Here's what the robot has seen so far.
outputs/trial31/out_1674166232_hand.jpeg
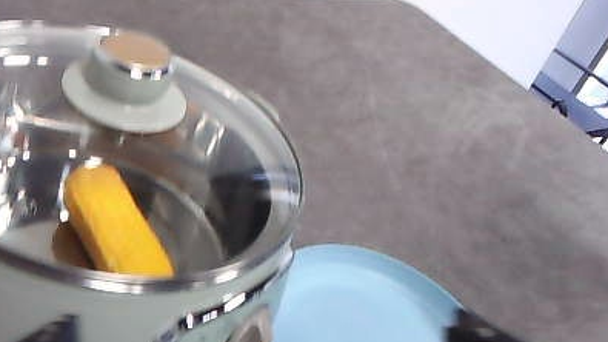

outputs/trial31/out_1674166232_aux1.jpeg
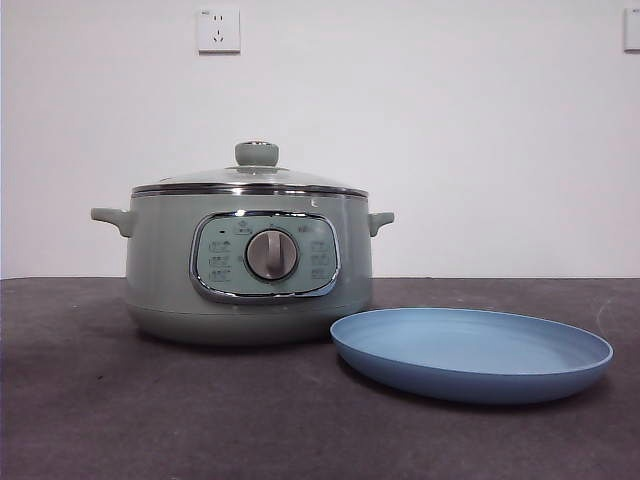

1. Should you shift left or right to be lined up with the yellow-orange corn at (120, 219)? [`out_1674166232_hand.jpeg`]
left
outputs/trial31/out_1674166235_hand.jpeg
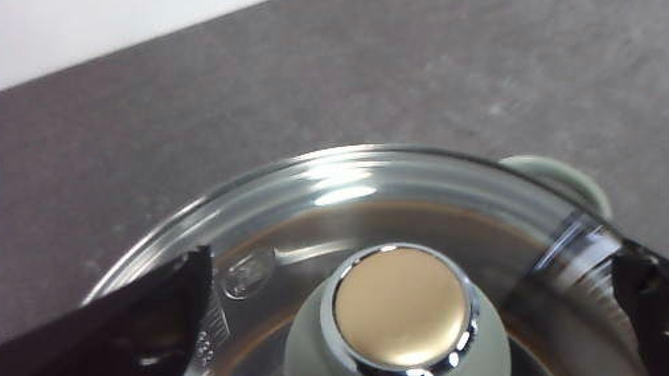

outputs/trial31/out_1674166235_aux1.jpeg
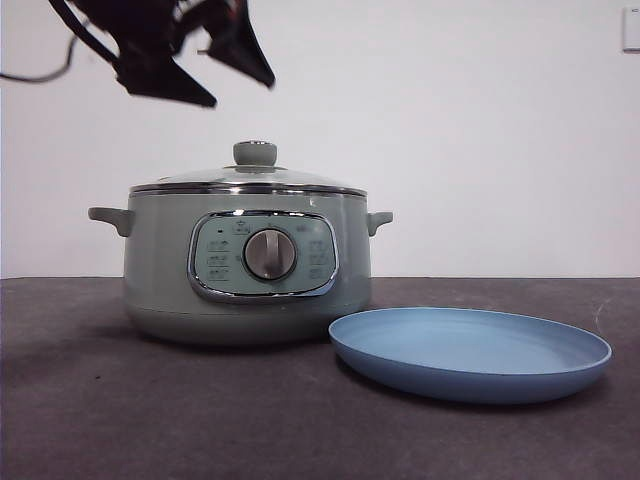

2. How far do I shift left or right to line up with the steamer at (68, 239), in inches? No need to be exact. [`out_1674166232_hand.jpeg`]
left: 5
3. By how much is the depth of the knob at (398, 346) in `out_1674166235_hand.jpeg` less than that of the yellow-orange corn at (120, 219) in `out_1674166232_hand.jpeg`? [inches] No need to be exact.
11
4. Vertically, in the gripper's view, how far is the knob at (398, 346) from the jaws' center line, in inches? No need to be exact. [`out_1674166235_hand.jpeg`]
down: 2
